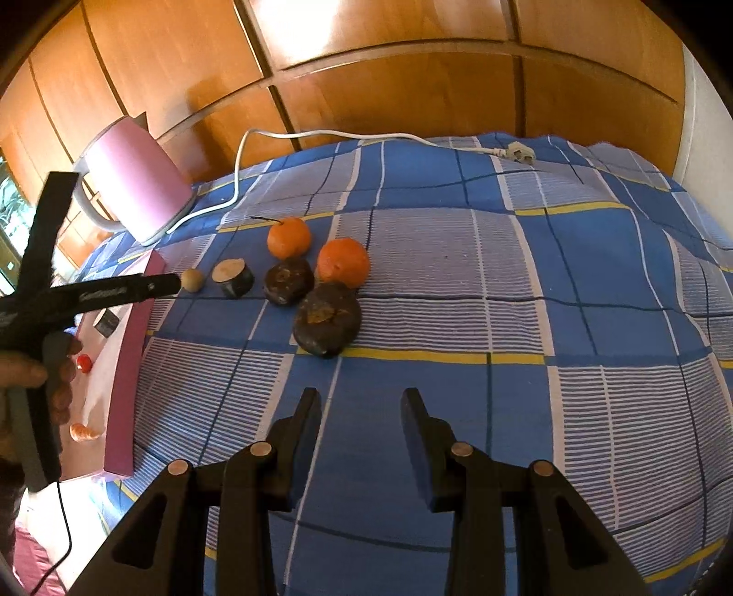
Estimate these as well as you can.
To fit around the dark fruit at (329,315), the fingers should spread 4.7 centimetres.
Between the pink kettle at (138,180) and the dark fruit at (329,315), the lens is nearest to the dark fruit.
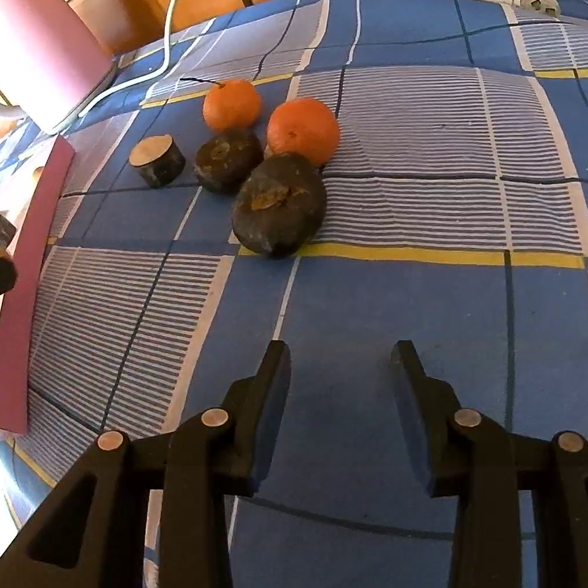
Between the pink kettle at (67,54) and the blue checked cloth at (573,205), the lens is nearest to the blue checked cloth.
